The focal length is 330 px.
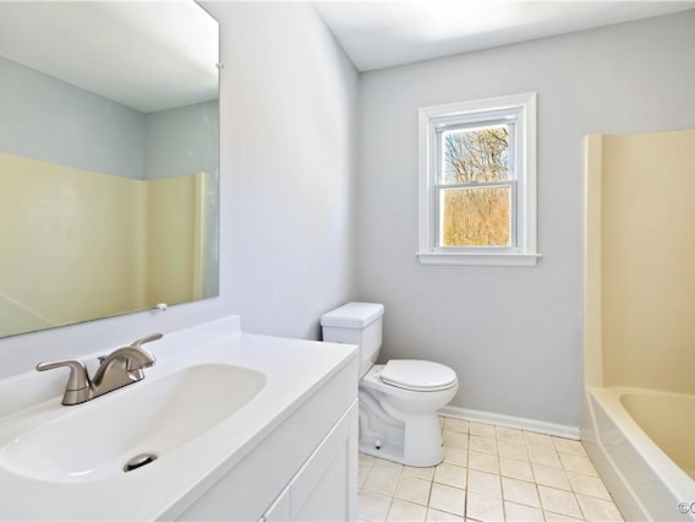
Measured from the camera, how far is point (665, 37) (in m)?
1.74

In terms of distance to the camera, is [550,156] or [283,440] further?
[550,156]

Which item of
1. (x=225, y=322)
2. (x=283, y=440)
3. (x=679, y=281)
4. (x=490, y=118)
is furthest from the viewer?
(x=490, y=118)

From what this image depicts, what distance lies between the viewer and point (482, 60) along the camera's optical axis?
2.08 m

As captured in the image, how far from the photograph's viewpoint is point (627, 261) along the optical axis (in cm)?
179

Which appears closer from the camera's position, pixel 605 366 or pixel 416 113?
pixel 605 366

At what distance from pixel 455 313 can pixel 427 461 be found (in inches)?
34.6

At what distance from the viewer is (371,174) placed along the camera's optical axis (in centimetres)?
237

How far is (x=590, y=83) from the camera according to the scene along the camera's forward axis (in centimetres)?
187

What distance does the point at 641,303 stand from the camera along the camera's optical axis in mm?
1765

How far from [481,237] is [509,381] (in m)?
0.93

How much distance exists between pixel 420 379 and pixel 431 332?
54 centimetres

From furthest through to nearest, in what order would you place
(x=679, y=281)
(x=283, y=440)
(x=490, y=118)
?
(x=490, y=118) → (x=679, y=281) → (x=283, y=440)

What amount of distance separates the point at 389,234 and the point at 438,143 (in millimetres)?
704

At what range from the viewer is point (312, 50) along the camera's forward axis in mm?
1763

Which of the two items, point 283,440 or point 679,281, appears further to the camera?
point 679,281

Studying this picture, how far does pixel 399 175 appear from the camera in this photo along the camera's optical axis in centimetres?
228

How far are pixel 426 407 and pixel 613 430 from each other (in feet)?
2.74

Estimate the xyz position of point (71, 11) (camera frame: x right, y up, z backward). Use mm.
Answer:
(-633, 573, -799)

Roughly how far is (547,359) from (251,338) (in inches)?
69.7

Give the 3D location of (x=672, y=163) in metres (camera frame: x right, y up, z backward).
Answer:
(1.73, 0.52, -1.69)

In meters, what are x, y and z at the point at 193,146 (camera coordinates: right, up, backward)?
(-0.49, 0.37, -1.09)

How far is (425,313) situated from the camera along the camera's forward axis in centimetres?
223
